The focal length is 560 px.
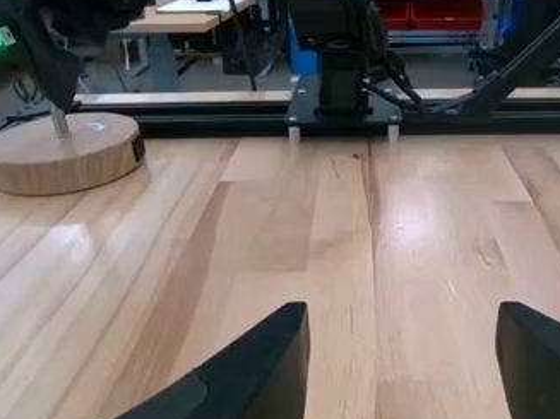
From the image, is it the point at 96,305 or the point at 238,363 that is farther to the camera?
the point at 96,305

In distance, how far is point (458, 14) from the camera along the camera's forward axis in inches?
148.92

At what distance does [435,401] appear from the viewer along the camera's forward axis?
0.27 metres

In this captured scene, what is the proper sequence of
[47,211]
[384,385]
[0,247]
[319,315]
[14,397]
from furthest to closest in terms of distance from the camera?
[47,211], [0,247], [319,315], [14,397], [384,385]

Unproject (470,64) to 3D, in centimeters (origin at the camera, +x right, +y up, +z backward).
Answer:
(120.3, 92.1, -341.0)

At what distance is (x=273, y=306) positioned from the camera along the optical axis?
0.35 metres

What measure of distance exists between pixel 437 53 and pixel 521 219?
3.63m

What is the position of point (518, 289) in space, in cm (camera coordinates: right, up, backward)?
(15.4, -5.2, -33.9)

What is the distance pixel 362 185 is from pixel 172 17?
1505mm

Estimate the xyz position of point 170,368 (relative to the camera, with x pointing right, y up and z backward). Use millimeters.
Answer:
(-58, -86, -306)

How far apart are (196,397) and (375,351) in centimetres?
24.7

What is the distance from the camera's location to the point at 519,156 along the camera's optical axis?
1.738ft

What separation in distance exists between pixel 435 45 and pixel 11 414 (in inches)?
150.34

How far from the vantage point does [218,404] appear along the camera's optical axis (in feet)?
0.22

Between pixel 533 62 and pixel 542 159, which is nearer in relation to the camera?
pixel 542 159

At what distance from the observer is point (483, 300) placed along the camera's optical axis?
1.088 feet

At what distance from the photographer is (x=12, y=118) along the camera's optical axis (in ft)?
2.18

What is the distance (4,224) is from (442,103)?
440 mm

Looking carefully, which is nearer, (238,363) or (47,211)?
(238,363)

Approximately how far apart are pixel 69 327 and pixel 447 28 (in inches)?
151.37

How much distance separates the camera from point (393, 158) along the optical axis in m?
0.55

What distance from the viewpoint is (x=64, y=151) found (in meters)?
0.53

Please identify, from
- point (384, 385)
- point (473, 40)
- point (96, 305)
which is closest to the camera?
point (384, 385)
